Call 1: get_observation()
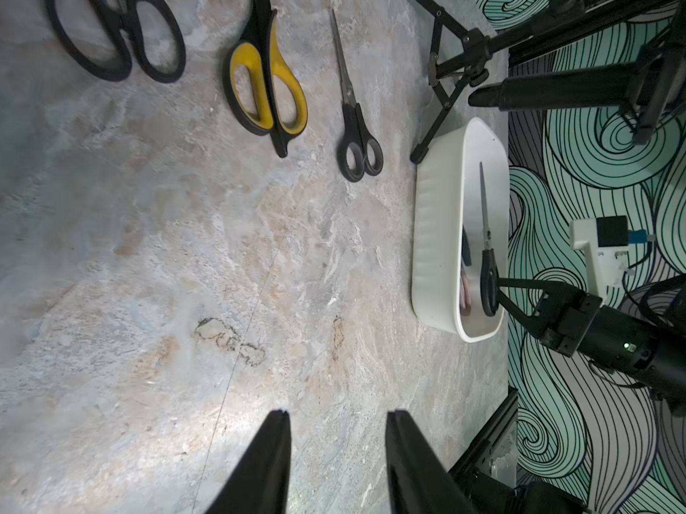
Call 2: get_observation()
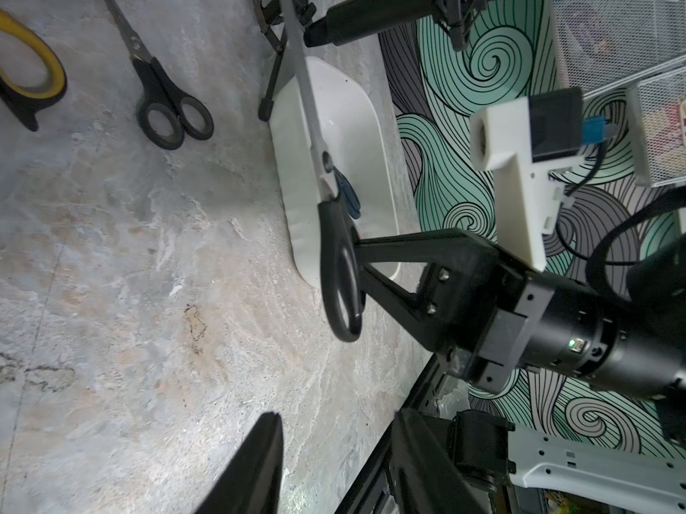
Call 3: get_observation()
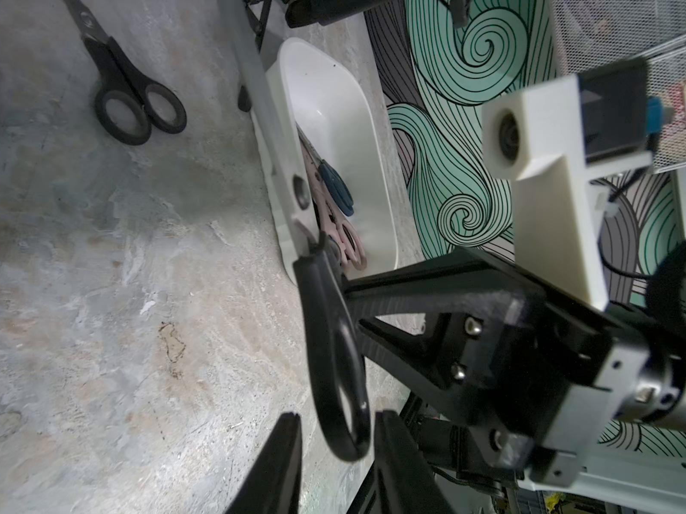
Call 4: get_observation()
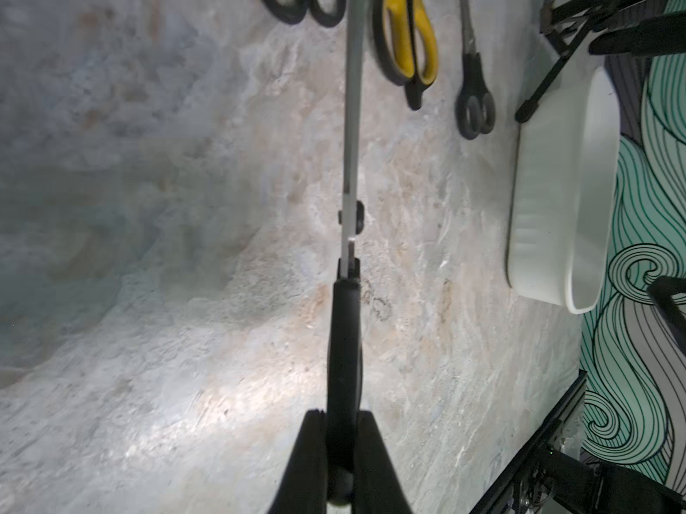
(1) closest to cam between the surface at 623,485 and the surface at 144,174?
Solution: The surface at 144,174 is nearer the lens.
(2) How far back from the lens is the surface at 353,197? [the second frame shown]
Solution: 16.3 in from the camera.
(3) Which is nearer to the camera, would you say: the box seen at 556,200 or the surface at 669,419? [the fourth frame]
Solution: The box seen at 556,200 sits closer.
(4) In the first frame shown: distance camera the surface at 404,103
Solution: It's about 13.6 in away.
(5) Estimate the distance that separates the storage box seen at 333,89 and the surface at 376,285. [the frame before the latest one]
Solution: Around 11.6 in.
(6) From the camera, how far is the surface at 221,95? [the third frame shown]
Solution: It's about 10.8 in away.
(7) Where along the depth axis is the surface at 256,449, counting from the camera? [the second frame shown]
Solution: It's roughly 2.9 in from the lens.
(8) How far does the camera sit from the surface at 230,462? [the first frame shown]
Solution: Looks like 7.8 in.
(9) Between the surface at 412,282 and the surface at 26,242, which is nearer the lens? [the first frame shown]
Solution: The nearer one is the surface at 26,242.
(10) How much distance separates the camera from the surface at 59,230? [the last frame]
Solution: Looks like 4.1 in.
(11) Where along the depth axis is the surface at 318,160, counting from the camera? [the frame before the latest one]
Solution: Close to 14.3 in.
